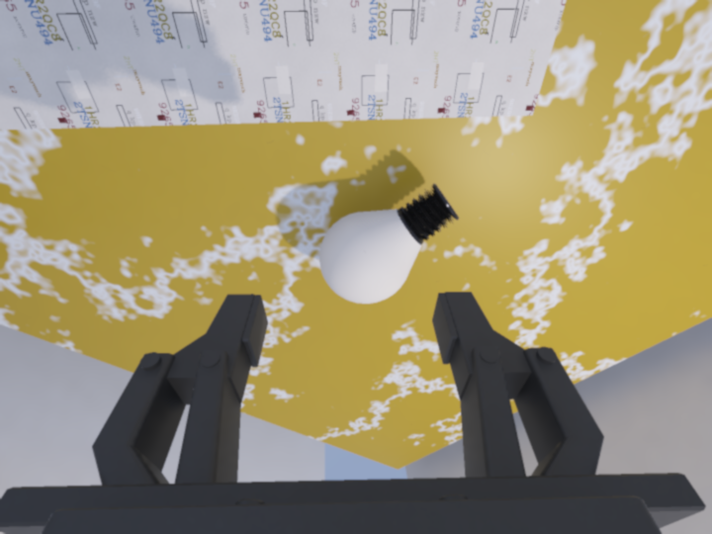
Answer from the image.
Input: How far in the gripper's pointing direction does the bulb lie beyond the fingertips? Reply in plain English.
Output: Moving straight along its axis, the tool tip reaches the level of the bulb after 6.9cm.
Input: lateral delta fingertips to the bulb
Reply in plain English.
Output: The side offset from the fingertips to the bulb works out to 1.6cm right.
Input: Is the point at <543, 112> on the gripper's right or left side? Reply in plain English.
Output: Horizontally, the point at <543, 112> is offset from the gripper to the right.
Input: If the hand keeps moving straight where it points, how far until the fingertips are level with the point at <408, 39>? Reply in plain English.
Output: The along-axis distance from the fingertips to the point at <408, 39> works out to 12.2cm.
